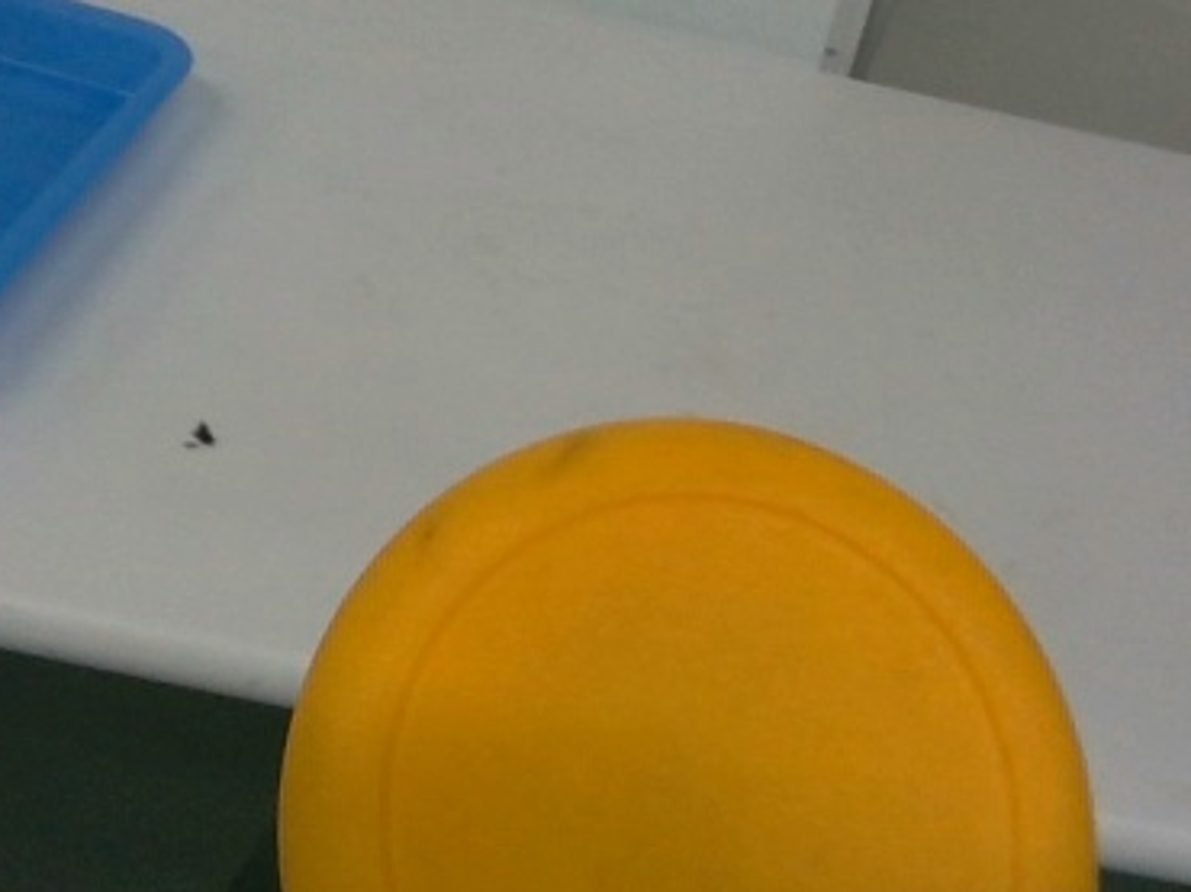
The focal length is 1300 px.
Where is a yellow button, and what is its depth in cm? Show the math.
Location: (687, 813)
Endpoints: (284, 777), (1083, 777)
Apparent span = 1083 − 284 = 799 px
Physical span ≈ 4.1 cm
Depth = focal length × physical span / apparent span = 1300 × 4.1 / 799 = 6.7 cm
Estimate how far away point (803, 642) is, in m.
0.066
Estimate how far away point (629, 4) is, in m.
0.760
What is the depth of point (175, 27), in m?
0.655
